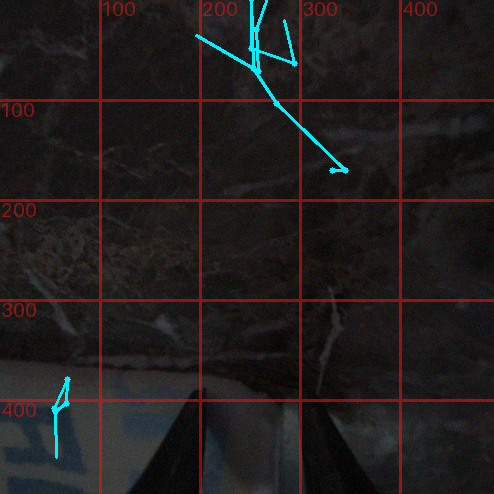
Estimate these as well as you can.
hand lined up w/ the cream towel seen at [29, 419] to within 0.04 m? No
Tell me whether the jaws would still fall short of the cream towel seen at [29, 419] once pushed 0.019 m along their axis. No
